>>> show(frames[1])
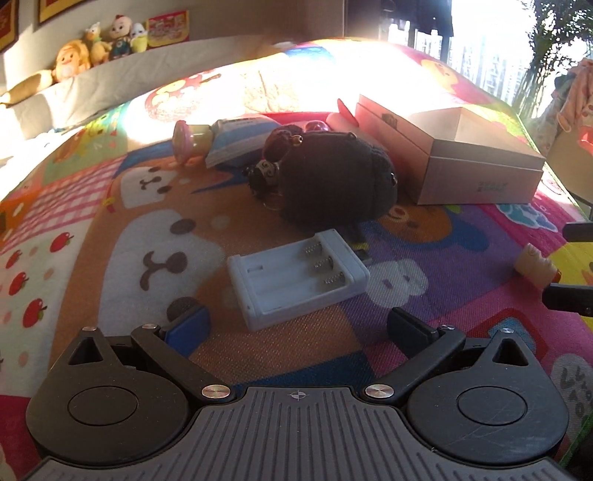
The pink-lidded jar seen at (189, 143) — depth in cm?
28.5 cm

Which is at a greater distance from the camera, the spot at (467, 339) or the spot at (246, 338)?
The spot at (246, 338)

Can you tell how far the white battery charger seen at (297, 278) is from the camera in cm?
16.4 cm

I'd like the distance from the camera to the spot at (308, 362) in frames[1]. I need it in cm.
13.4 cm

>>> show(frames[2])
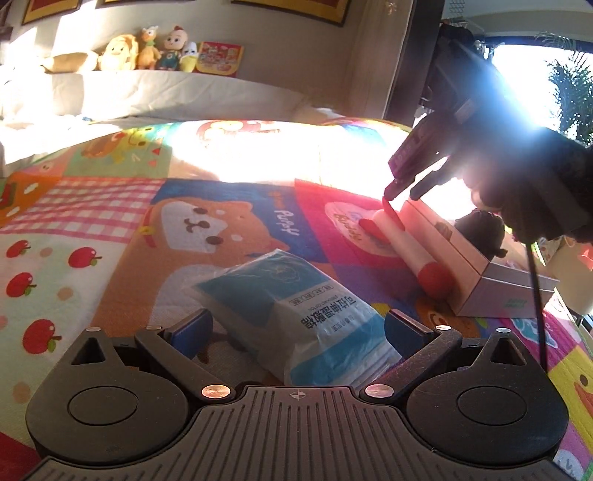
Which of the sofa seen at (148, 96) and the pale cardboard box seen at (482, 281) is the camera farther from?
The sofa

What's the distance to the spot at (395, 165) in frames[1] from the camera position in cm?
27.0 cm

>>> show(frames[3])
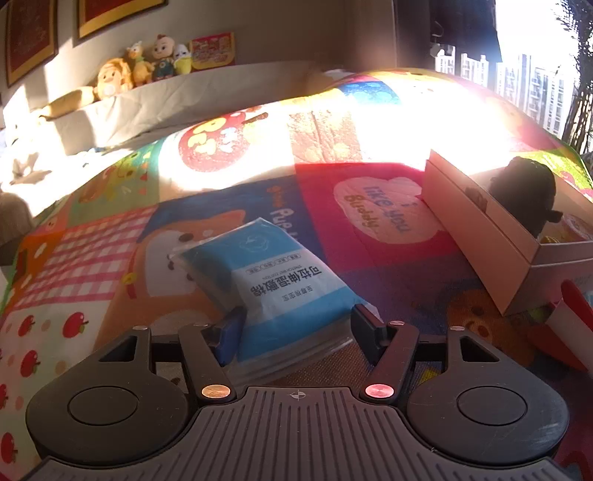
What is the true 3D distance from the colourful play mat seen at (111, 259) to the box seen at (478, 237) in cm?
36.4 cm

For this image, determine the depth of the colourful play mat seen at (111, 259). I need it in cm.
25.5 cm

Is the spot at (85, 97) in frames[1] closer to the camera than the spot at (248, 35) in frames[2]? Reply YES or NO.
YES

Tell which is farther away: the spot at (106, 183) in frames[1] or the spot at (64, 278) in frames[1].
The spot at (106, 183) in frames[1]

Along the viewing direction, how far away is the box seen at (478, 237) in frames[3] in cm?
20.2 cm

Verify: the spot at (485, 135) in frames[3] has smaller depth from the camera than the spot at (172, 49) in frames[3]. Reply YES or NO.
YES

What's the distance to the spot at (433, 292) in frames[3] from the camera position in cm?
19.7 cm

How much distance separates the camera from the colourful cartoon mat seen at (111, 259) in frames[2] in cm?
19.6 cm

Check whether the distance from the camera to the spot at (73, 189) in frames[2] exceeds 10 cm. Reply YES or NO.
YES

